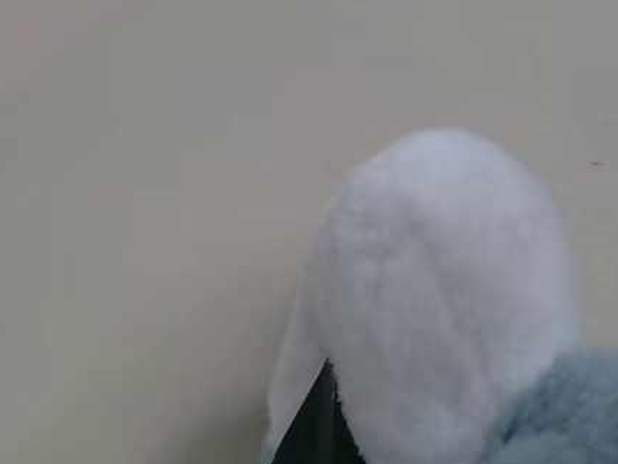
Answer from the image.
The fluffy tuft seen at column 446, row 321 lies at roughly 6.3 cm from the camera.
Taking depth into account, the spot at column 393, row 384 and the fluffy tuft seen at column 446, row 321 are 0.9 cm apart.
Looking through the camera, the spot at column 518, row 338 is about 6.2 cm away.
